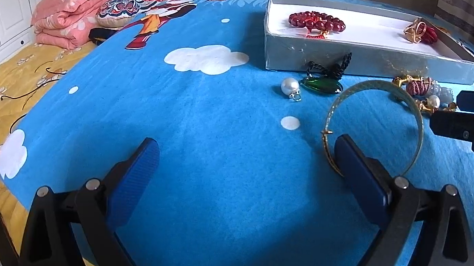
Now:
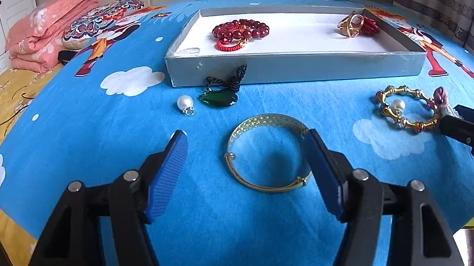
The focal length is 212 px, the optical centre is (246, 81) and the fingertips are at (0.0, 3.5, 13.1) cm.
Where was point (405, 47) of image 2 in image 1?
[460, 57]
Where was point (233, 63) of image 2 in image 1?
[340, 50]
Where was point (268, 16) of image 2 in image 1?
[339, 12]
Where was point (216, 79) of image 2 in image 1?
[318, 65]
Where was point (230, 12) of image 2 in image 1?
[301, 3]
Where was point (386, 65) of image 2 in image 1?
[453, 71]
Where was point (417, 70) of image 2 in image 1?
[472, 79]
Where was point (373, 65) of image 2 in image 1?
[439, 69]
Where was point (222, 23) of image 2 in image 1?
[295, 12]
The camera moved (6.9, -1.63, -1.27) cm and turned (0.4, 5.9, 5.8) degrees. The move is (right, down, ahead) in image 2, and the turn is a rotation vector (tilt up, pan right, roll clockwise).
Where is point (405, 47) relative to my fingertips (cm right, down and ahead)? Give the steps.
Match in image 1: (460, 57)
Lens distortion: too large to triangulate
Depth ≈ 22.4 cm
Right of the camera ≈ 21.6 cm
Down from the camera ≈ -4.6 cm
From the fingertips = (right, down, depth) - fingertips = (21.6, -4.6, 22.4) - (0.0, 3.5, 13.1) = (21.6, -8.1, 9.3) cm
If I closed now, would that point be between the fingertips? no
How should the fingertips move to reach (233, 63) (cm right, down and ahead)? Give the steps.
Match in image 1: (340, 50)
Lens distortion: small
Without the rotation = (340, 50) rotated by (-0.4, -5.9, -5.8) degrees = (312, 45)
Parallax in x = 312 - 233 = 79 px
Pixels from centre = 312 - 246 = 66 px
Depth = (focal length × move right - pixels from centre × move ahead) / parallax = (212 × 6.9 - 66 × (-1.27)) / 79 = (1462.8 - (-83.82)) / 79 = 1546.62 / 79 = 19.6 cm
Right of the camera = (x - centre x) × depth / focal length = (233 - 246) × 19.6 / 212 = -1.2 cm
Down from the camera = (y - centre y) × depth / focal length = (63 - 81) × 19.6 / 212 = -1.7 cm
From the fingertips = (right, down, depth) - fingertips = (-1.2, -1.7, 19.6) - (0.0, 3.5, 13.1) = (-1.2, -5.2, 6.5) cm
If I closed now, would that point be between the fingertips? no
